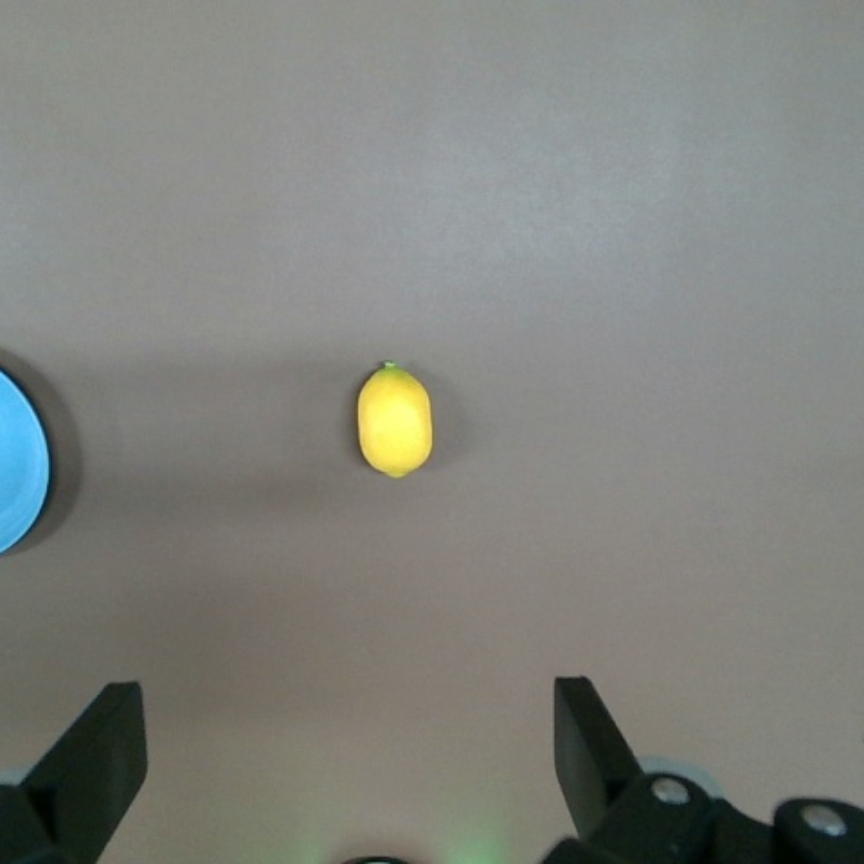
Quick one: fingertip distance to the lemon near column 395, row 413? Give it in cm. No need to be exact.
38cm
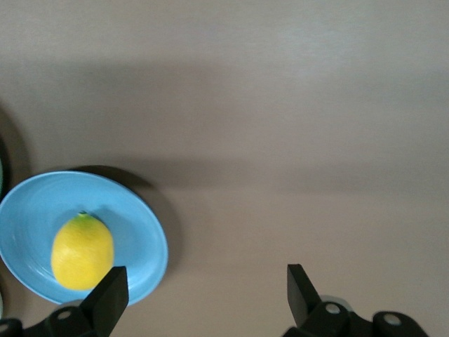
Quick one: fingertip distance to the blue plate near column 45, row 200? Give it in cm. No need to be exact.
25cm
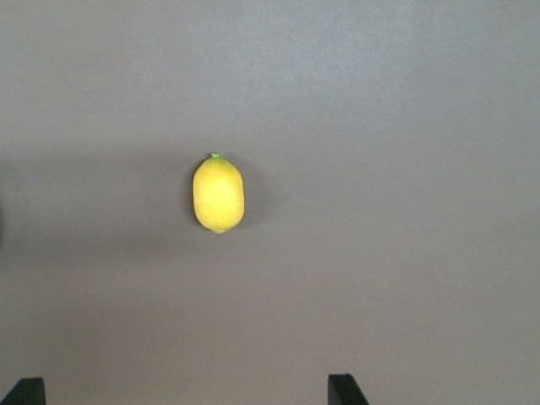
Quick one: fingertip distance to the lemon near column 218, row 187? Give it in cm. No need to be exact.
38cm
